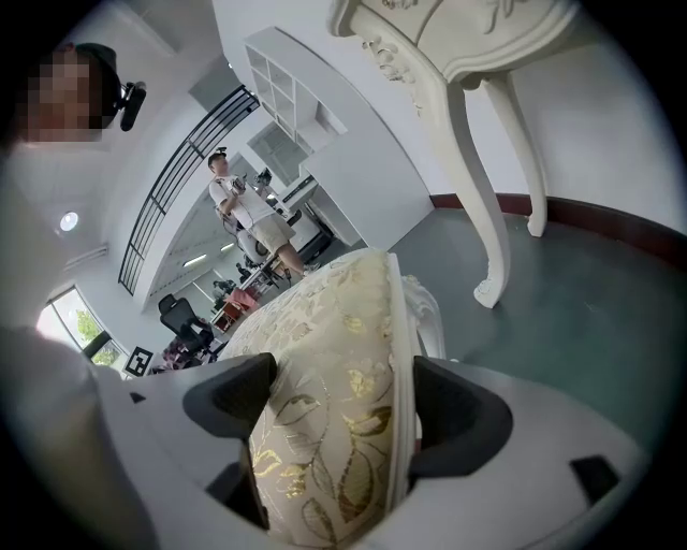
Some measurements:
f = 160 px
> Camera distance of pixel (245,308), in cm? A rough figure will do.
311 centimetres.
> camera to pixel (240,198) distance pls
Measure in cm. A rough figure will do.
129 centimetres.
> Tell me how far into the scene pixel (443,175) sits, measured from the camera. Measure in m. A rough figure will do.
0.76 metres.
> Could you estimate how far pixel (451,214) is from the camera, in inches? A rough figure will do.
34 inches.
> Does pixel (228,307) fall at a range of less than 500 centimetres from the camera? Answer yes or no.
Yes.
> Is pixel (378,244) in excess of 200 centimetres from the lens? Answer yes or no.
No.
